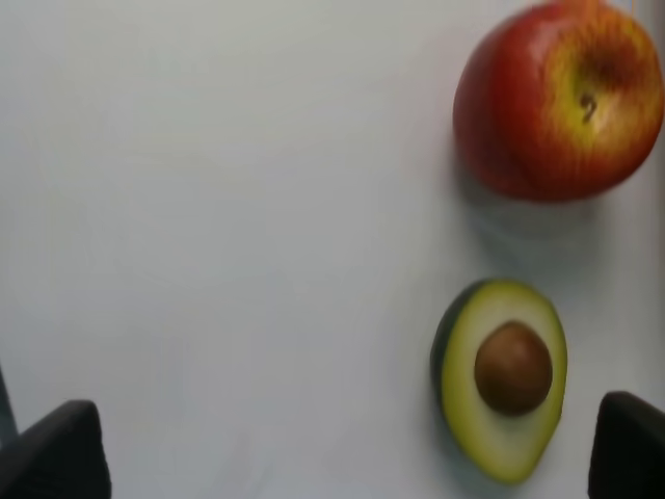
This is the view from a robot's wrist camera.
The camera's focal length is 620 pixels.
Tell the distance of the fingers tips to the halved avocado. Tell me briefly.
From the fingertips, the distance to the halved avocado comes to 5.3 inches.

